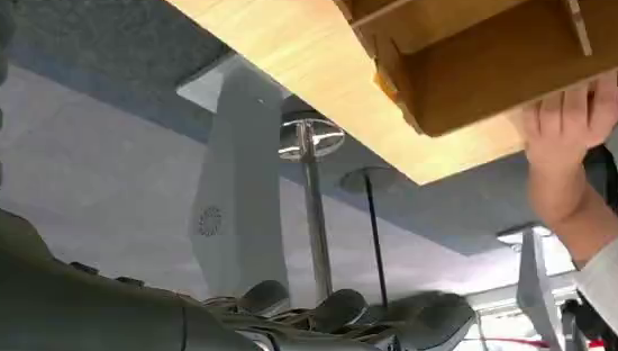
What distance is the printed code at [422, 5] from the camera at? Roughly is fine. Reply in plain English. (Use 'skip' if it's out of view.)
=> skip
Point to the box. (Use 'skip' if it's out of view.)
=> [512, 30]
Based on this photo, what's the distance between the spot at pixel [597, 225] and the spot at pixel [424, 71]? Roughly is fine. Reply in plain English.
=> Roughly 40 cm.
depth of the spot at pixel [475, 26]
Roughly is fine. Reply in plain English.
=> It's about 29 cm away.
